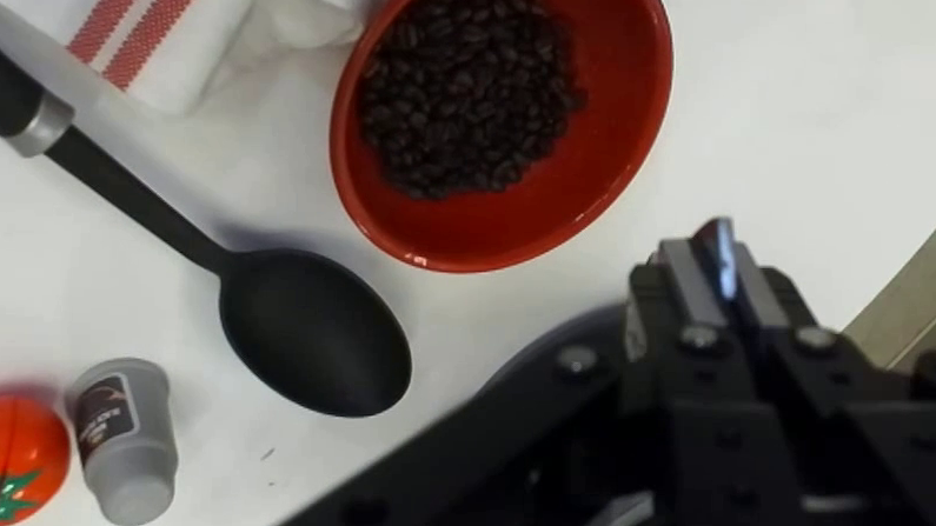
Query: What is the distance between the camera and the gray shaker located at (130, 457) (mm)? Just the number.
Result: 384
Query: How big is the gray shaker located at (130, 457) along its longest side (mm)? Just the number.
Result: 78
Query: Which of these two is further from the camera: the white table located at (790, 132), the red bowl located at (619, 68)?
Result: white table
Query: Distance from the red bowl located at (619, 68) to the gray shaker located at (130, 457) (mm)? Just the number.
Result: 283
